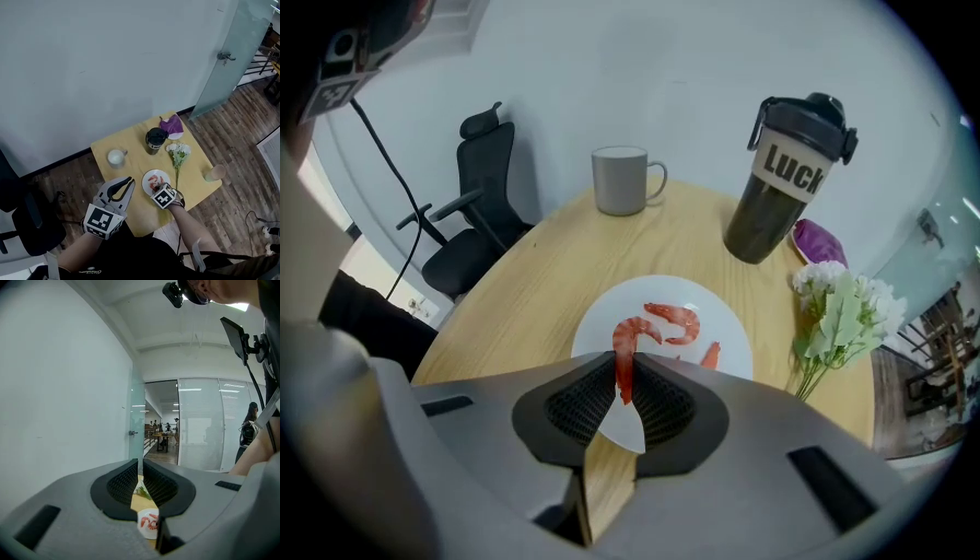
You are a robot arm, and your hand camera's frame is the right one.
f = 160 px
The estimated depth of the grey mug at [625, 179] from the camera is 20.8 centimetres.
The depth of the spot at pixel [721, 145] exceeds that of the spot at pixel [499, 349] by 31.0 centimetres.
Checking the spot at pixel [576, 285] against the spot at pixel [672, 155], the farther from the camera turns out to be the spot at pixel [672, 155].
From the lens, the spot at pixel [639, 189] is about 22.9 centimetres away.
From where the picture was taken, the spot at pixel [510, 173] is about 91.7 centimetres away.
